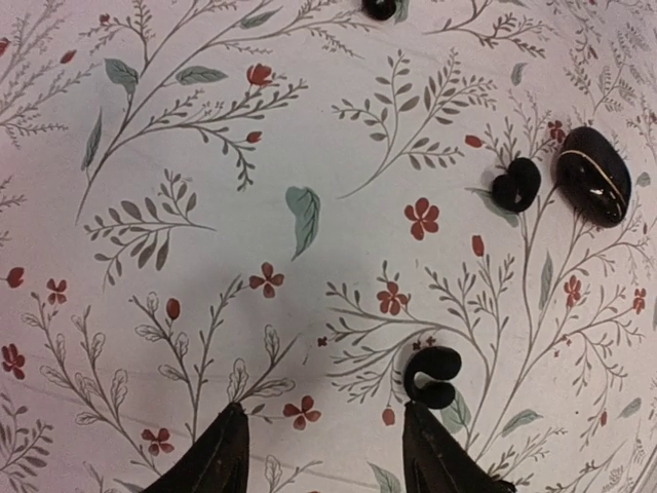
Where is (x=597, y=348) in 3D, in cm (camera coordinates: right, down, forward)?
(15.4, 6.1, 15.0)

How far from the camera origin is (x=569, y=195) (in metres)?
0.151

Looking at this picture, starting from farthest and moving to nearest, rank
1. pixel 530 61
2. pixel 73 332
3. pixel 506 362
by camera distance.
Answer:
pixel 530 61
pixel 506 362
pixel 73 332

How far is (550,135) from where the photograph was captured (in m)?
0.159

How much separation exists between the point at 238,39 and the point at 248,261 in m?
0.101

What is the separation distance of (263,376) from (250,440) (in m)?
0.028

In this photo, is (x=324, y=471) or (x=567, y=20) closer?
(x=324, y=471)

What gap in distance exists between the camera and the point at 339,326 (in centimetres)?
13.3

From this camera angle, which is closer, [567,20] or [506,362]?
[506,362]

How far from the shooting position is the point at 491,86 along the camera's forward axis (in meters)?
0.156

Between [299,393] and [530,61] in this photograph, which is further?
[530,61]

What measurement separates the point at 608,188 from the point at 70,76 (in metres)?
0.273

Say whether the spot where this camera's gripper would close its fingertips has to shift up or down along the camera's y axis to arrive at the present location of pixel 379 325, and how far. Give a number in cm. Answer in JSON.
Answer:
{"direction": "up", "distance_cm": 1.9}

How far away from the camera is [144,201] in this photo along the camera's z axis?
0.127 meters

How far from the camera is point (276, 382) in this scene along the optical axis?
0.127m

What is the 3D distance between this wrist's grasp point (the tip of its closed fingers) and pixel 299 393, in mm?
36

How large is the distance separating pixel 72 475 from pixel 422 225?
0.198m

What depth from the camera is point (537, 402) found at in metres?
0.142

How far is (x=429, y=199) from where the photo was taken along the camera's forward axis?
144mm

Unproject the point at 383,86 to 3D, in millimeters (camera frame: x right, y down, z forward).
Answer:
(26, -70, 147)

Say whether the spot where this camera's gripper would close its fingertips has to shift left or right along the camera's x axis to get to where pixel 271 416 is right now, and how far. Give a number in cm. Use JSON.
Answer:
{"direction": "left", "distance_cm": 2.2}

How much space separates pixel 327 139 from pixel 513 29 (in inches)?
5.74

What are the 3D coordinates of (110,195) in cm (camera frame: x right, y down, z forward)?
(-8.8, -1.9, 12.5)

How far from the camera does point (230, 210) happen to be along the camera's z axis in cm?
13.1

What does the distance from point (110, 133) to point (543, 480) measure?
28.1 cm

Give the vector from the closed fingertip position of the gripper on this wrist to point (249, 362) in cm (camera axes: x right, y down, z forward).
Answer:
(-2.9, -0.6, 3.3)

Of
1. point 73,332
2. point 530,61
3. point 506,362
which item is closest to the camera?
point 73,332
